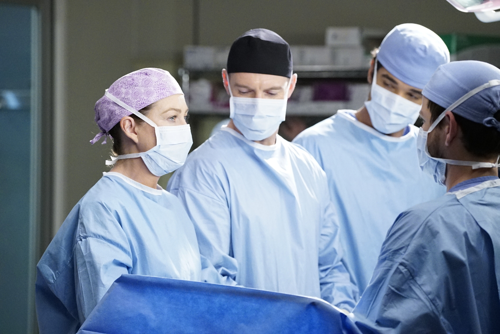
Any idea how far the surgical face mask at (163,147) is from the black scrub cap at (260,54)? ~0.38 m.
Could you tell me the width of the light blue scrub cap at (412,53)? ~0.19 m.
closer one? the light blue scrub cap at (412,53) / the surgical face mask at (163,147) The surgical face mask.
